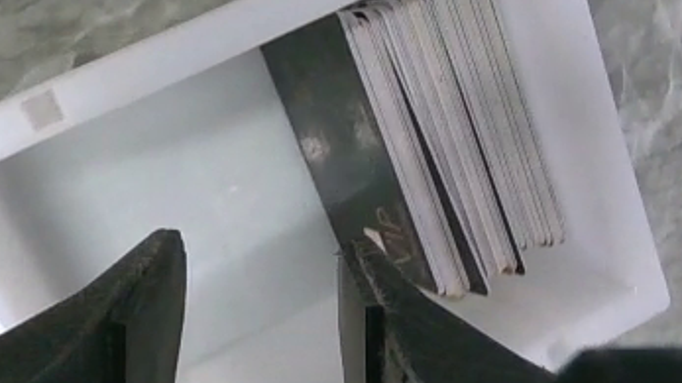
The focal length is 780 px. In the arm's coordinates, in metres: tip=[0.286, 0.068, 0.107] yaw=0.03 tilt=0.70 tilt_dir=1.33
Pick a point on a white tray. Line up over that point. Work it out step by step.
White tray: pixel (6, 205)
Going straight down, the gripper lands at: (210, 142)
Offset right in the picture ≈ -0.063 m
Offset up in the picture ≈ -0.017 m
Picture right, in the arm's axes = (cos(yaw), sin(yaw)) = (cos(0.03), sin(0.03)) = (1.000, 0.030)
Picture up, in the arm's axes = (-sin(yaw), cos(yaw)) = (-0.030, 1.000)
Move = offset right × picture right + offset up × picture up = -0.063 × (1.000, 0.030) + (-0.017) × (-0.030, 1.000) = (-0.062, -0.019) m
New position = tip + move = (0.286, 0.068) + (-0.062, -0.019) = (0.224, 0.049) m
Distance to move = √((-0.062)² + (-0.019)²) = 0.065 m
Lined up already (within 0.02 m)? 0.065 ≥ 0.02, so no
